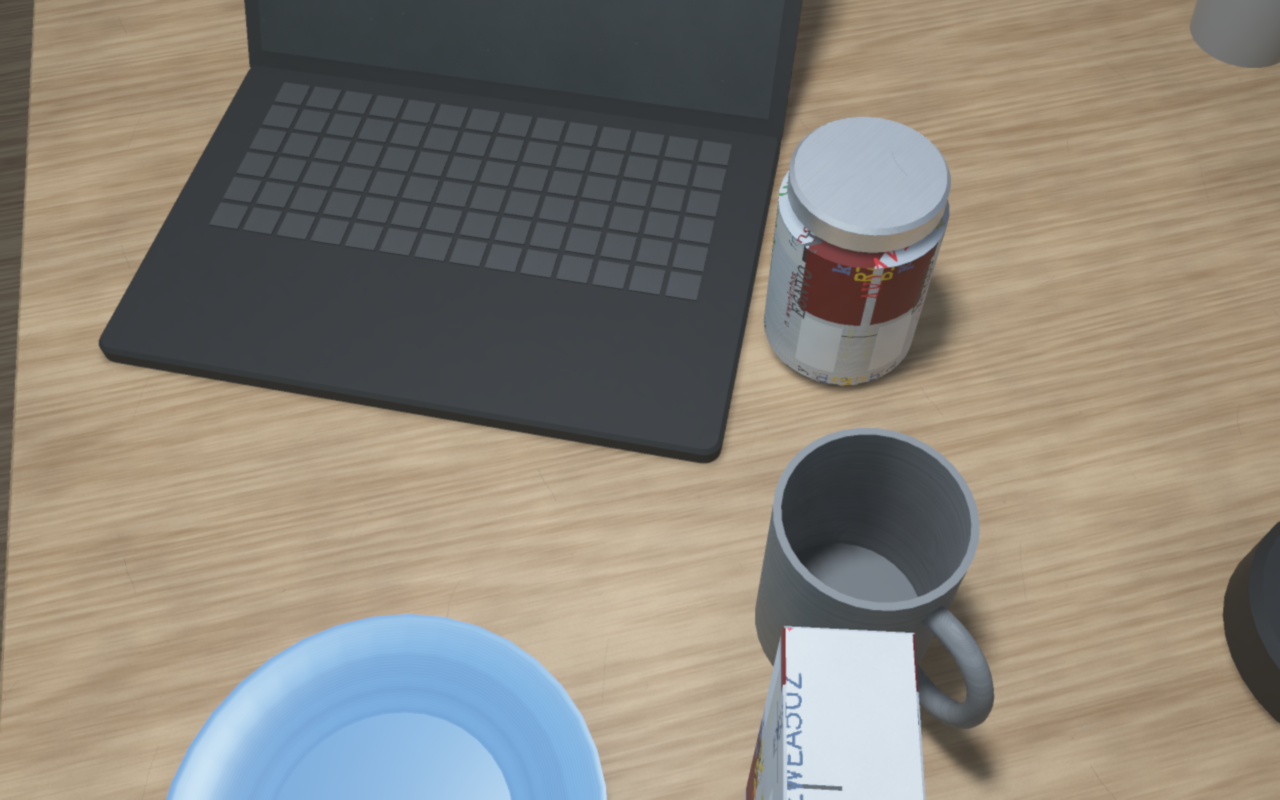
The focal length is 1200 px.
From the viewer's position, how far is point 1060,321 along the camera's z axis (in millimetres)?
610

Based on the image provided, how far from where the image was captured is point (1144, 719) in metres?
0.498

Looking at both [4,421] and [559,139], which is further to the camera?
[4,421]

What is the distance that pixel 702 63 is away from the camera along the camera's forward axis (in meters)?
0.655

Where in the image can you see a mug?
(876, 549)

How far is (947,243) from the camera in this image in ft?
2.098

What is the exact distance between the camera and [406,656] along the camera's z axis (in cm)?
50.3

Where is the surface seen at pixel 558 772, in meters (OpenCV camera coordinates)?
(-0.032, 0.148, 0.476)

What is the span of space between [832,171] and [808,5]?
0.278 m

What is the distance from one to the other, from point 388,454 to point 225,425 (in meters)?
0.083

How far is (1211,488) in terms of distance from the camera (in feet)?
1.827

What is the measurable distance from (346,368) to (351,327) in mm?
25

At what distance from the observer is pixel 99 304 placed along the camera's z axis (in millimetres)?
624

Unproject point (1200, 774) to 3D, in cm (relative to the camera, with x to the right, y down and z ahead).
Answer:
(22.7, 15.2, 48.5)

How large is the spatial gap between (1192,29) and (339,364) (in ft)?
1.780

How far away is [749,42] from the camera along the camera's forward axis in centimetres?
64.5

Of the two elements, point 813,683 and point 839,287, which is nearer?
point 813,683

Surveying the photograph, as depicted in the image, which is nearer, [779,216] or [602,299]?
[779,216]
